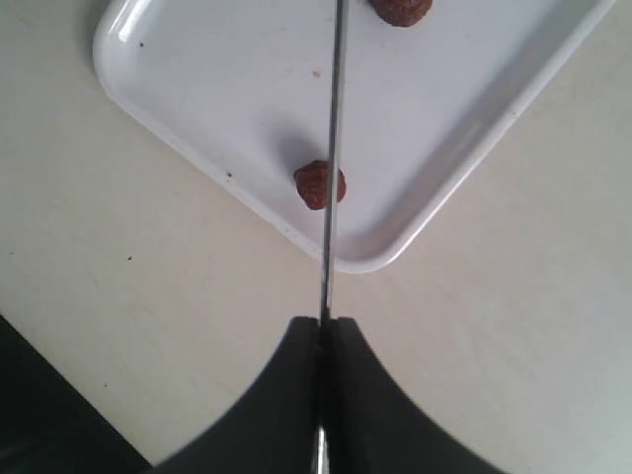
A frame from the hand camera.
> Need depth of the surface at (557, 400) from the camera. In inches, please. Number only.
10.3
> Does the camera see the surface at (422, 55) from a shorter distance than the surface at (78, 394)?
yes
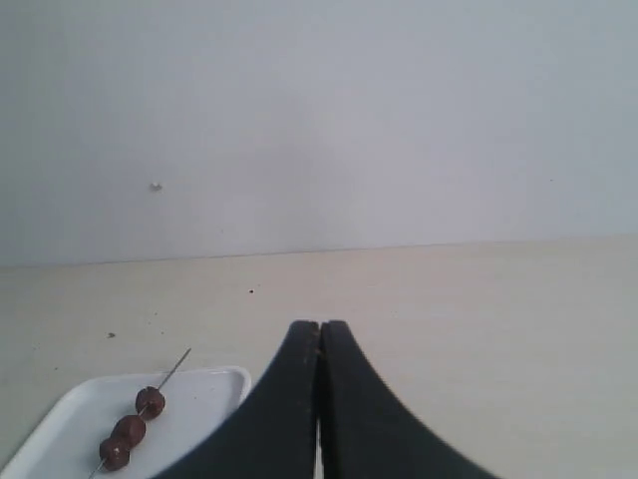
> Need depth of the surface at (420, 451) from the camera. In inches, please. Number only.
2.6
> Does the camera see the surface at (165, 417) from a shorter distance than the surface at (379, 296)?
yes
